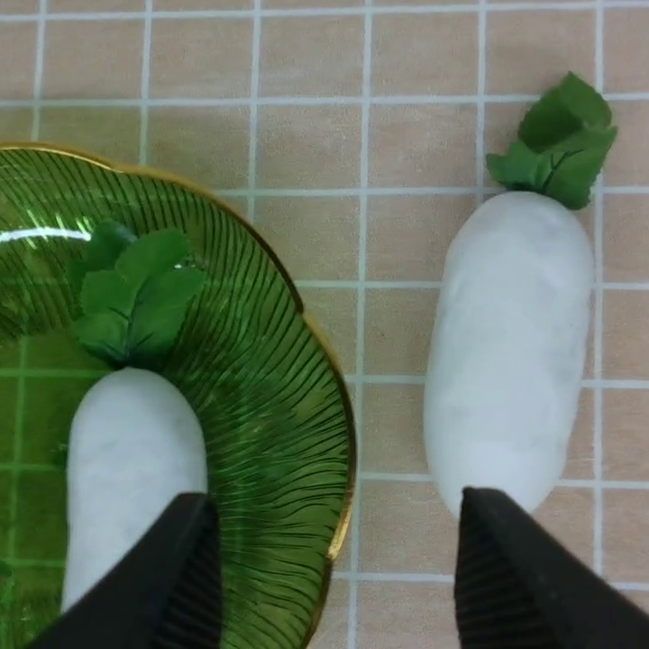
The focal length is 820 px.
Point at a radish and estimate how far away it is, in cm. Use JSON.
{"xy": [510, 332], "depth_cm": 28.3}
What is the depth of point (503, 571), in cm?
9.3
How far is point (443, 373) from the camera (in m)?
0.296
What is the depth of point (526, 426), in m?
0.281
